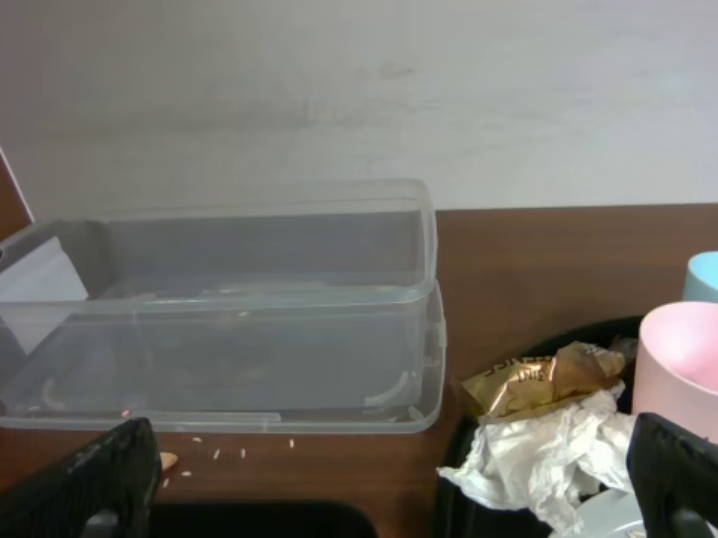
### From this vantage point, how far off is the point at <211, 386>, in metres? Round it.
0.34

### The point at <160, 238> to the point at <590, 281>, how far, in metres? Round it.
0.41

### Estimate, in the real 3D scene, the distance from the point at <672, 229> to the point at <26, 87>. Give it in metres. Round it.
0.78

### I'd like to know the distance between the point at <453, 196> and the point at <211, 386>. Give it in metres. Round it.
0.39

